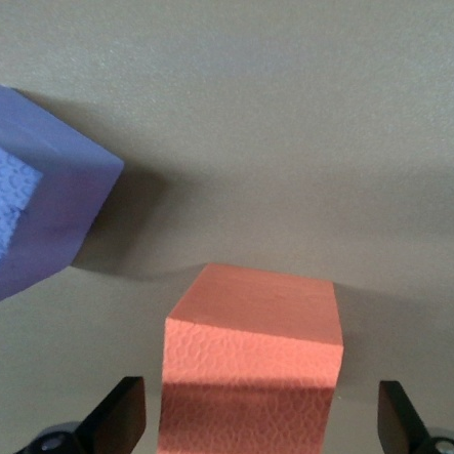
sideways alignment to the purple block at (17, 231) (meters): left 0.076
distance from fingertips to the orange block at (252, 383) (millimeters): 37
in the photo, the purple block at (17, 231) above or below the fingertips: above
